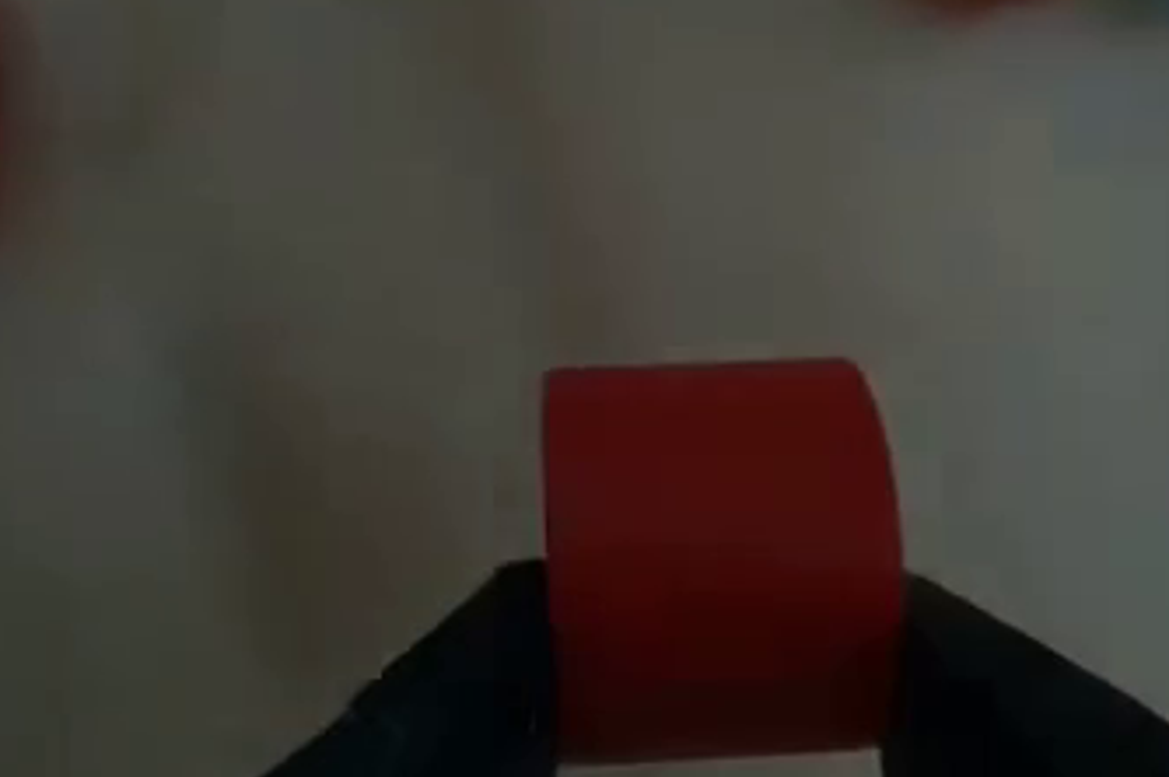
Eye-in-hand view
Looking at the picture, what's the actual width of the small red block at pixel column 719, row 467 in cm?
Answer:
3.0 centimeters
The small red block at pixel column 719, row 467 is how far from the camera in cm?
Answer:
9.8 centimeters
